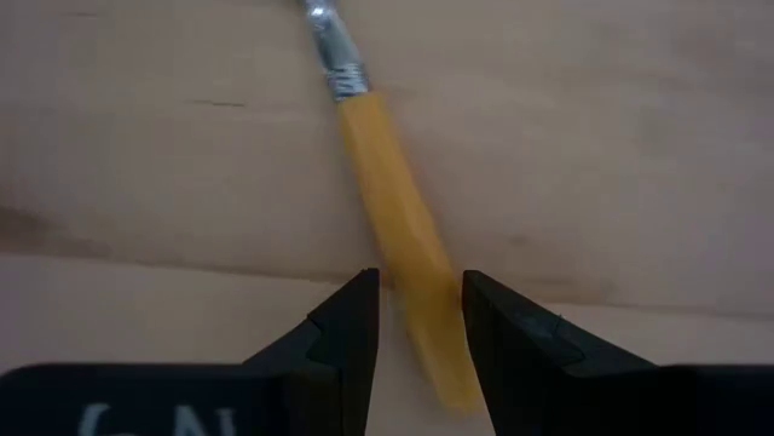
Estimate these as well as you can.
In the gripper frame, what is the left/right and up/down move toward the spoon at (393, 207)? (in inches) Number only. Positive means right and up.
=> -0.4, 0.8
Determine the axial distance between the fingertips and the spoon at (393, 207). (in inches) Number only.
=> 0.3
